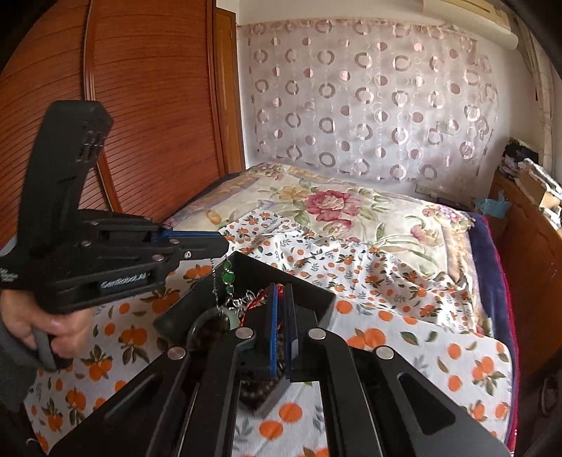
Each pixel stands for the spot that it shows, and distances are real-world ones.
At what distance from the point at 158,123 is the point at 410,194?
194.9 centimetres

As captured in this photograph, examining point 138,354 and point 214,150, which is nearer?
point 138,354

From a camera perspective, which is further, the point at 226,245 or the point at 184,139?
the point at 184,139

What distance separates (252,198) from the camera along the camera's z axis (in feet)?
3.35

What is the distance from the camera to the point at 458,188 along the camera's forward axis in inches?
53.97

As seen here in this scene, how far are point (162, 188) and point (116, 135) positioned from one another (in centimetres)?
36.1

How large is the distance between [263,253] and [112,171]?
69.1 centimetres

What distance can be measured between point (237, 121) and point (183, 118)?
1219 millimetres

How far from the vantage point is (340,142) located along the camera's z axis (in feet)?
5.68

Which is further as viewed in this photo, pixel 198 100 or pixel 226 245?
pixel 198 100

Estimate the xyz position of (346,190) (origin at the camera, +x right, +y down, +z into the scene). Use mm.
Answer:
(357, -254, 1110)

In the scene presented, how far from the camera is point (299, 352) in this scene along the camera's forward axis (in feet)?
0.25

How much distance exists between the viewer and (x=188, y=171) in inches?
40.46

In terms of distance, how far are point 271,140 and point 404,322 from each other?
210.0cm

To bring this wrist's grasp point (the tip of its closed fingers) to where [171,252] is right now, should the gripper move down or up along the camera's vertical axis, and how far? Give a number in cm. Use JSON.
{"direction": "up", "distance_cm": 2.7}

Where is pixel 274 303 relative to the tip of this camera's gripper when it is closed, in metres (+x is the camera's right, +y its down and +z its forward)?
(-0.004, -0.004, -0.027)

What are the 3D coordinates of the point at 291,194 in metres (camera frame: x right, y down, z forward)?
(0.055, -0.215, 1.088)

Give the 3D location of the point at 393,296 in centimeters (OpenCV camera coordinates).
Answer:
(30.9, 16.2, 52.0)

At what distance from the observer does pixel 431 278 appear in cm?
56.3

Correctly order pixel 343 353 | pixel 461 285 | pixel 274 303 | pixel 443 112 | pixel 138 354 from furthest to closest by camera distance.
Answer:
1. pixel 443 112
2. pixel 461 285
3. pixel 138 354
4. pixel 274 303
5. pixel 343 353

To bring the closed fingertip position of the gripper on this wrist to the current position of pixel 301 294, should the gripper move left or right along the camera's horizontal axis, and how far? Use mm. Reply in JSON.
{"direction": "right", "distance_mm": 20}

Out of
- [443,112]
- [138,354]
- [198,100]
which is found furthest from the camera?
[443,112]

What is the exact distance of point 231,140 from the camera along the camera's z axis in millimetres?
1964

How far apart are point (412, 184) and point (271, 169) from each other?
1.26 meters

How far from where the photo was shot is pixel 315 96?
1.58m

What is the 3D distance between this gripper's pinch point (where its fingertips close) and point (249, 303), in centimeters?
11.2

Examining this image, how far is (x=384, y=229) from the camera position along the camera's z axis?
819 millimetres
